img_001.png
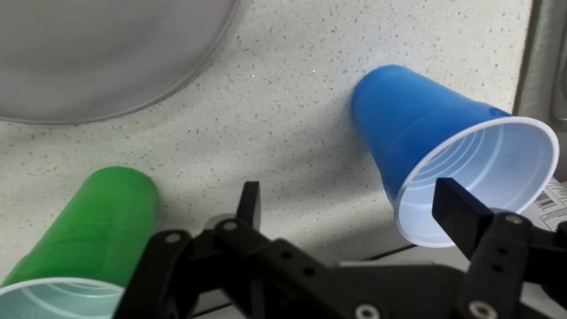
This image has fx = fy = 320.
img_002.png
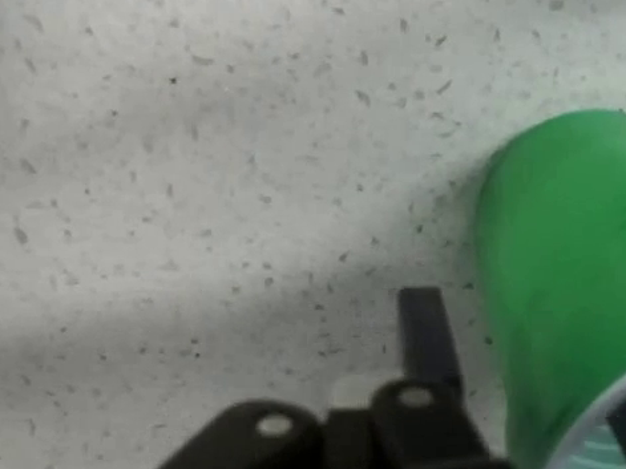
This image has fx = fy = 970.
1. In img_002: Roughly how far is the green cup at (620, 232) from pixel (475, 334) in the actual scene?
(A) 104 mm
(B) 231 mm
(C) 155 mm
(A)
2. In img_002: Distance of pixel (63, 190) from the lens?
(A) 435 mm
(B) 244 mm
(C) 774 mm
(B)
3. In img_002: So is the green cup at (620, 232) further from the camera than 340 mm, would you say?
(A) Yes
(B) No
(B)
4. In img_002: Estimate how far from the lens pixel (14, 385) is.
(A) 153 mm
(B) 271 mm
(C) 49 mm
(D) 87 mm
(B)
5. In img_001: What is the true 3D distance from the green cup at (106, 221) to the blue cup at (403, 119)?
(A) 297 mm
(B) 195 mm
(B)
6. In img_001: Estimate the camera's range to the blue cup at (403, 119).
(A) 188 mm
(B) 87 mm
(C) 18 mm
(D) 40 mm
(A)
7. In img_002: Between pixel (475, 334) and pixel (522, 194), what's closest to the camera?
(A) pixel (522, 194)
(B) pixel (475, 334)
(A)
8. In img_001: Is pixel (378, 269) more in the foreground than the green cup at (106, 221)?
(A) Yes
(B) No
(A)
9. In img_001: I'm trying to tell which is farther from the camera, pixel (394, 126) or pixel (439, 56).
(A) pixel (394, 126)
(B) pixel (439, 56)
(B)
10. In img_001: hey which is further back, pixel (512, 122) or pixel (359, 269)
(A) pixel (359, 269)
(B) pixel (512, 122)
(B)
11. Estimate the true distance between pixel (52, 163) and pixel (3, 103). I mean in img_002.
18 mm
